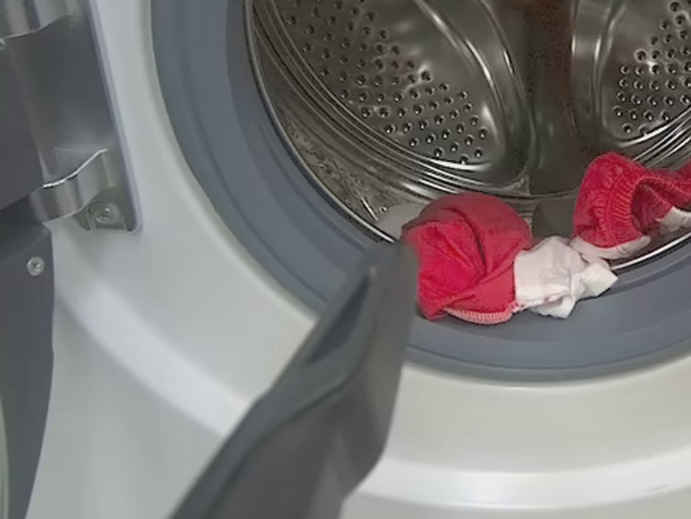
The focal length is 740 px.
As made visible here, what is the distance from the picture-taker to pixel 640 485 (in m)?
0.400

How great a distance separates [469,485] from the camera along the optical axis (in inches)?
16.53

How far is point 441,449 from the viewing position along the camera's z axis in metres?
0.418

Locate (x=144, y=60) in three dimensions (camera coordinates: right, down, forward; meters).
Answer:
(-0.079, -0.081, 0.319)

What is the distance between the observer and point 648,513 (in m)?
0.403

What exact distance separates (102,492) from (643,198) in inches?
12.95

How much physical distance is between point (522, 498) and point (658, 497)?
75 millimetres

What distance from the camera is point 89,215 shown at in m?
0.361

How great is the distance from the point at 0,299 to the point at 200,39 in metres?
0.116

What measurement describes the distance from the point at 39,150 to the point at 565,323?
259 mm

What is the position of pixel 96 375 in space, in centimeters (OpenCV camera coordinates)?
(-11.1, 5.2, 39.8)

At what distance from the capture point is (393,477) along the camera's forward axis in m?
0.423

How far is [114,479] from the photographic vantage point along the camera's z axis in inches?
17.28

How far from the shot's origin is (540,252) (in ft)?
1.404
